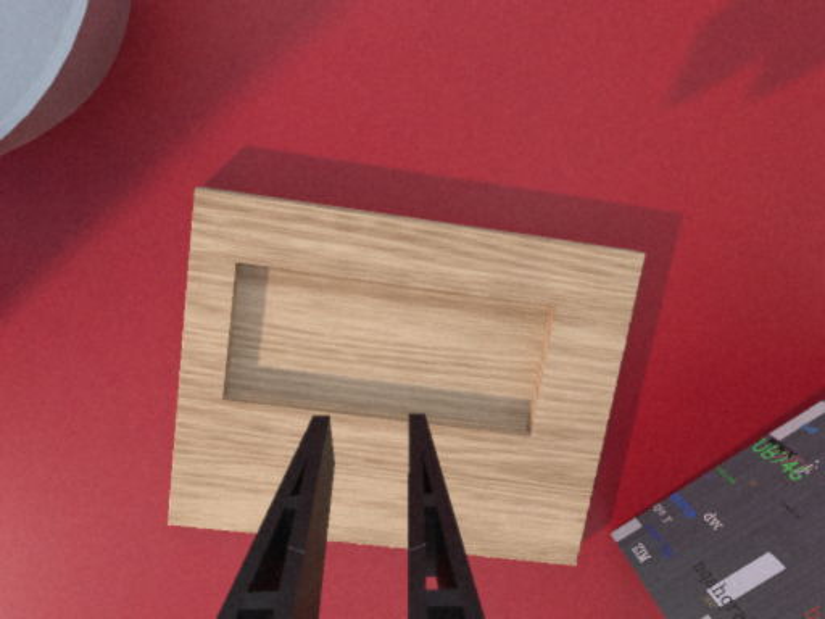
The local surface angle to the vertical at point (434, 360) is 90 deg.
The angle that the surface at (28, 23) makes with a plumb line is 90 deg.
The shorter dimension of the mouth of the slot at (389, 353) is 1.6 inches.
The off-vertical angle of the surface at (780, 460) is 0 deg.
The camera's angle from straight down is 13 deg.
